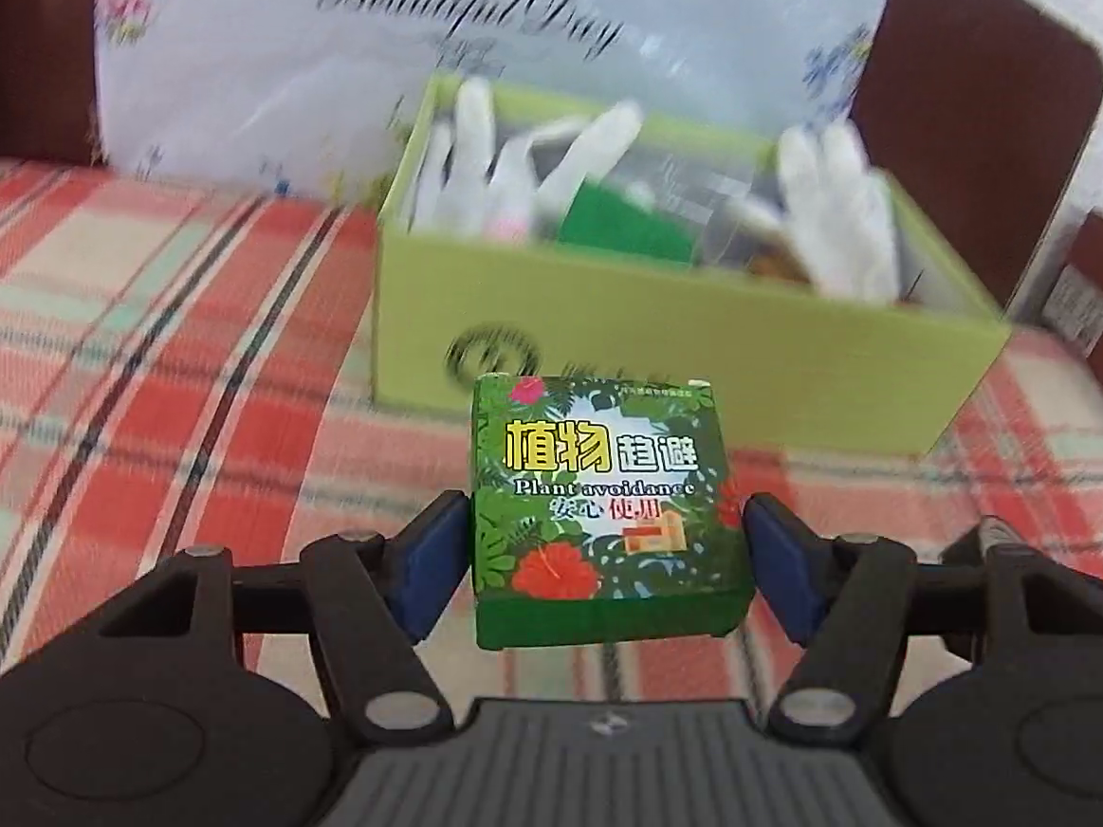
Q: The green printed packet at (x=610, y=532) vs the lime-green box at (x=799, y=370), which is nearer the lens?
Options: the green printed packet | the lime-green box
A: the green printed packet
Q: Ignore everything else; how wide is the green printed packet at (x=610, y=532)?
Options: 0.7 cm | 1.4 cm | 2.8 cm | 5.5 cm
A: 5.5 cm
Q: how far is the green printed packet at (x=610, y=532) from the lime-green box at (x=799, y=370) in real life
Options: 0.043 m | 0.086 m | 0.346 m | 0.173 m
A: 0.173 m
